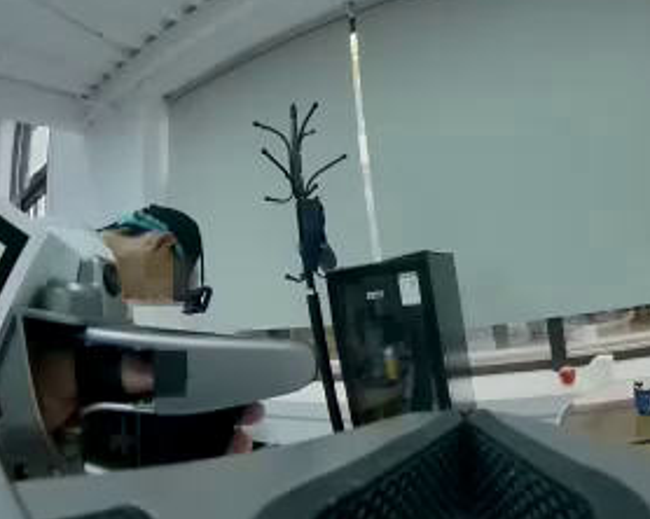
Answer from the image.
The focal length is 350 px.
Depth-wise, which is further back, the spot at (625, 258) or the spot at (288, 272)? spot at (288, 272)
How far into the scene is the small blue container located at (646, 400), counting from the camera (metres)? 0.69
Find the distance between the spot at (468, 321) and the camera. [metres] 1.55
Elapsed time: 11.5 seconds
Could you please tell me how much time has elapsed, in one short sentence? The elapsed time is 11.5 seconds.
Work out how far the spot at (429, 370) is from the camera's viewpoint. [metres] 1.09
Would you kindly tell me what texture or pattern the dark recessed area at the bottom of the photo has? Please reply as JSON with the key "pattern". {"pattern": "mesh-like grid"}
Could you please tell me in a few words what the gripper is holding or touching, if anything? Nothing that can be seen.
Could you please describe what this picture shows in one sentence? A tilted indoor view shows a person wearing a dark cap and a head-mounted device behind grey equipment, with a coat rack, a dark cabinet and large pale window blinds in the background.
